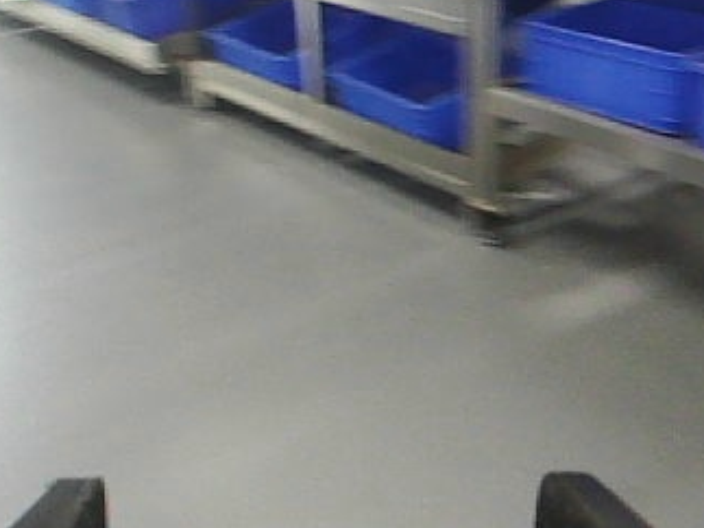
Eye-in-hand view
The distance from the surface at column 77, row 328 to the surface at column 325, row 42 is 1.17 m.
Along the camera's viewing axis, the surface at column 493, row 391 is 2.04 m out.
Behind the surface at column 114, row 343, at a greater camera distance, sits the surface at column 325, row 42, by 0.80 m.
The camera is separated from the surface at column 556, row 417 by 1.96 m.
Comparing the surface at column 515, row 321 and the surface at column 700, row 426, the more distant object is the surface at column 515, row 321.
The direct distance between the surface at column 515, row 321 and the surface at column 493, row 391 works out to 0.27 m.
